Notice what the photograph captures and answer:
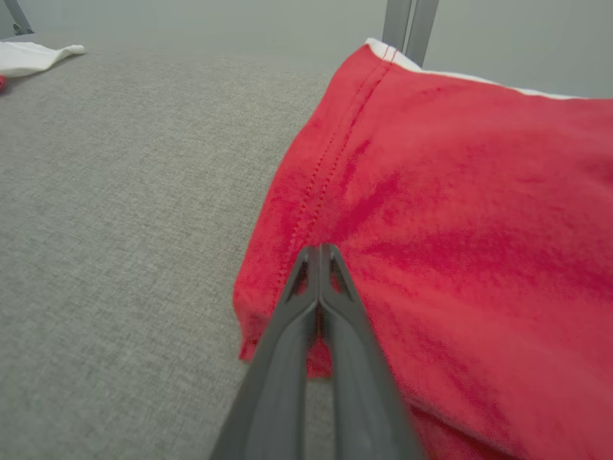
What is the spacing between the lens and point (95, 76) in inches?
10.48

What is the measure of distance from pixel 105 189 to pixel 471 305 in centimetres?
17.9

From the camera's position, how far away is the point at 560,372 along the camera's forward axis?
8.5 centimetres

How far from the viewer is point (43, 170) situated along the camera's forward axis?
17.9 centimetres

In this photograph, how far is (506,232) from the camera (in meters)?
0.10

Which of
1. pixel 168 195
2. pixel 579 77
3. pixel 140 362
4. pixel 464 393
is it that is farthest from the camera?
pixel 579 77

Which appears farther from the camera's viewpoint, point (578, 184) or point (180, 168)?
point (180, 168)

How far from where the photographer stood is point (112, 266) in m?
0.14

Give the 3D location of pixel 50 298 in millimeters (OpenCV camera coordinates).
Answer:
(-105, 28, 127)

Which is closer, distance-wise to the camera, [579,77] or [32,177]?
[32,177]

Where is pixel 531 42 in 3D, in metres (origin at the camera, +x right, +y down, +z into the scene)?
(0.333, -0.278, 0.454)

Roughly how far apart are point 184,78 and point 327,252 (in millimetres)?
238

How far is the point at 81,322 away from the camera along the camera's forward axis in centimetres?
12.0

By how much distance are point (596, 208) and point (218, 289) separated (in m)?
0.13

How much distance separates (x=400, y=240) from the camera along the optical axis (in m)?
0.11

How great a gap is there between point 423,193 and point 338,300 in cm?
5.5

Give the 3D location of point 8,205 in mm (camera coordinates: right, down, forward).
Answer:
(-157, -13, 161)

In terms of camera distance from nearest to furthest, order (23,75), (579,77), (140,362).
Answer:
(140,362) < (23,75) < (579,77)

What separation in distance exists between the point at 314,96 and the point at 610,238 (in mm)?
196

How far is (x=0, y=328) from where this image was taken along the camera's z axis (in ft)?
0.39

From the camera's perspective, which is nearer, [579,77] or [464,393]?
[464,393]

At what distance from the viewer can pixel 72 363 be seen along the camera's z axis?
0.11 meters
